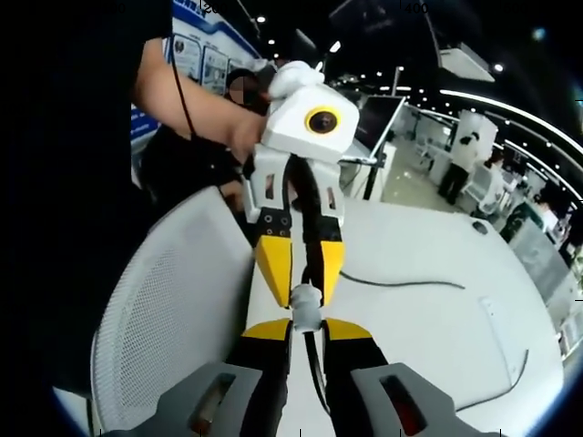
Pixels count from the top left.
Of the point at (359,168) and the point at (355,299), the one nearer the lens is the point at (355,299).
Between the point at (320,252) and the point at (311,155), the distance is 83 millimetres.
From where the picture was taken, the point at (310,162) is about 167 millimetres away.
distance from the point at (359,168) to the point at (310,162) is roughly 2017 millimetres
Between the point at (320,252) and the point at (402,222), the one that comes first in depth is the point at (320,252).
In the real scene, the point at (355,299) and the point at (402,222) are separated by 363 millimetres, point to point.
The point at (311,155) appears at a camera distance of 159 millimetres.
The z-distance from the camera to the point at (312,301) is 118 millimetres.
